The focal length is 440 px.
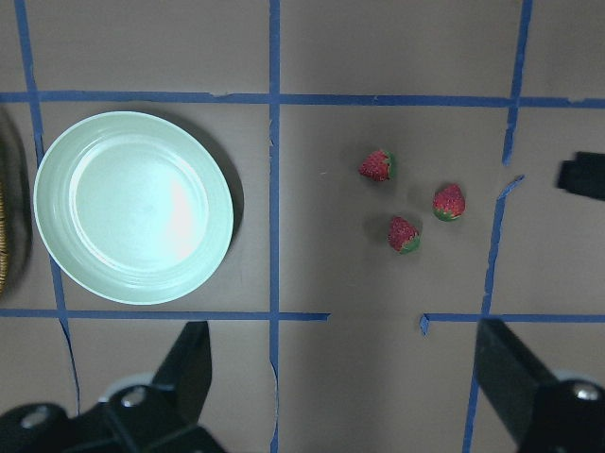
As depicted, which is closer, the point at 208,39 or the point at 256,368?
the point at 208,39

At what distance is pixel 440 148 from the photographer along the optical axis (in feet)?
1.458

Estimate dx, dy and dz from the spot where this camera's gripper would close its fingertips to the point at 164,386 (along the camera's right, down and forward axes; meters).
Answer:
(-0.048, 0.001, -0.050)

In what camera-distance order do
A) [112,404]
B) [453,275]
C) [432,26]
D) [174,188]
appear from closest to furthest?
[112,404] → [432,26] → [174,188] → [453,275]

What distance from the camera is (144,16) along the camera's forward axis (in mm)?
409

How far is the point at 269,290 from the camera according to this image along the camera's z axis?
0.484m

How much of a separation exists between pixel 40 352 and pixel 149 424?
505 millimetres

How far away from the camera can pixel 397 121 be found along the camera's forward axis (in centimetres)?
43.7

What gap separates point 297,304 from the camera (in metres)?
0.489

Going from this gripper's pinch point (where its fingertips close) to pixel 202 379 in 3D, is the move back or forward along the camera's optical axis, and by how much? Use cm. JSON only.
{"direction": "back", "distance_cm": 2.5}

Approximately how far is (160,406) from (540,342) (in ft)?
1.688

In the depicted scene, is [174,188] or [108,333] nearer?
[174,188]

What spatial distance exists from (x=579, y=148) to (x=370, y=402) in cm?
36.0

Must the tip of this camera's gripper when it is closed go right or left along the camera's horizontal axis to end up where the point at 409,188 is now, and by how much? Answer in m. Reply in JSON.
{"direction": "right", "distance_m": 0.091}

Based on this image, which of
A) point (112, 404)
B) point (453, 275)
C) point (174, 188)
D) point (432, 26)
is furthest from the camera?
point (453, 275)

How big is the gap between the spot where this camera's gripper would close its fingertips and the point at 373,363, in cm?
37.8

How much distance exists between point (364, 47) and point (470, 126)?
0.130 metres

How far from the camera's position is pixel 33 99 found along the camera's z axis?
42.8 centimetres

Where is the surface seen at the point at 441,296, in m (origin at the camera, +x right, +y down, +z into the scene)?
(0.146, 0.080, 0.489)

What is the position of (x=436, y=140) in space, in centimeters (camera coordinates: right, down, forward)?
(12.6, -8.5, 44.2)

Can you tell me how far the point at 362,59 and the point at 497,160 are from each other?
170mm

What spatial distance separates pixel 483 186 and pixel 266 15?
272 mm

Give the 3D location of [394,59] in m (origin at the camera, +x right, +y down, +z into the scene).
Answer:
(0.080, -0.157, 0.421)

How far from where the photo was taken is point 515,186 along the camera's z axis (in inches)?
17.96

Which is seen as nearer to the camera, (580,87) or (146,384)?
(146,384)

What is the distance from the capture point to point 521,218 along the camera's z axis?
46.6 cm

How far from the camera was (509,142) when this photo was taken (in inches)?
17.46
